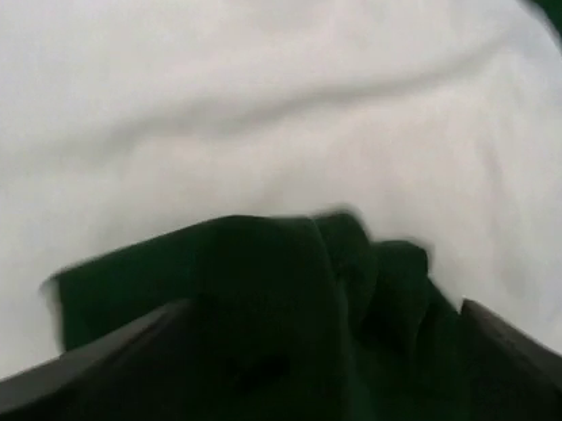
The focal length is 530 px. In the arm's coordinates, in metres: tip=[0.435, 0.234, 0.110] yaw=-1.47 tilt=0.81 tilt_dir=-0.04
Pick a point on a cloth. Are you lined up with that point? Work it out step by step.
Cloth: pixel (352, 301)
Where the gripper would land, going straight down: (314, 290)
Offset right in the image ~ 0.016 m
Offset up in the image ~ -0.007 m
Image right, in the arm's axes = (cos(yaw), sin(yaw)) = (cos(-1.47), sin(-1.47)) = (0.101, -0.995)
Image up, in the arm's axes = (-sin(yaw), cos(yaw)) = (0.995, 0.101)
Move = offset right * image right + offset up * image up = 0.016 * (0.101, -0.995) + (-0.007) * (0.995, 0.101) = (-0.005, -0.017) m
Goal = tip + move = (0.435, 0.234) + (-0.005, -0.017) = (0.430, 0.217) m
Distance to move = sqrt((-0.005)**2 + (-0.017)**2) = 0.018 m
Lined up (within 0.02 m)? 0.018 < 0.02, so yes
